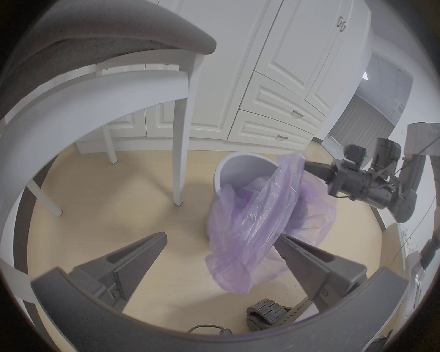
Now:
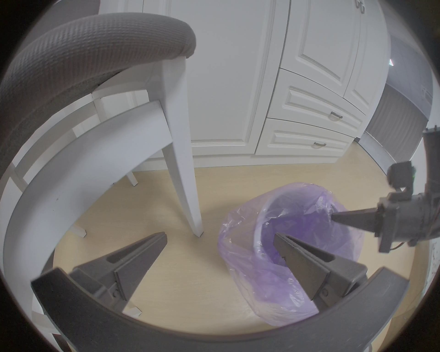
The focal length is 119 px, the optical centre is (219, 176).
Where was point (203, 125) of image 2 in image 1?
hidden
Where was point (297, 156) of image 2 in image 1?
[263, 146]
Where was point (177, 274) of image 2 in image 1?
hidden
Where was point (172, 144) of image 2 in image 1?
[186, 99]
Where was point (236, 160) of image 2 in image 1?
[210, 145]
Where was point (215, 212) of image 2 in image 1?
[192, 186]
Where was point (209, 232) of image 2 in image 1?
[188, 202]
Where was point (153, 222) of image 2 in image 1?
[134, 194]
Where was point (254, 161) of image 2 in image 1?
[226, 147]
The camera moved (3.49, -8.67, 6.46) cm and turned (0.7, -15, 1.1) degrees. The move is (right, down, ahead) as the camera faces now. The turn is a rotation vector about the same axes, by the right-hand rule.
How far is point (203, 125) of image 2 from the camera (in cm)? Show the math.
Same point in image 1: hidden, so can't triangulate
Depth by eye ≈ 40.3 cm
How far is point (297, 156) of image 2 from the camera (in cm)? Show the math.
Same point in image 1: (263, 146)
Lens distortion: too large to triangulate
Depth by eye ≈ 60.1 cm
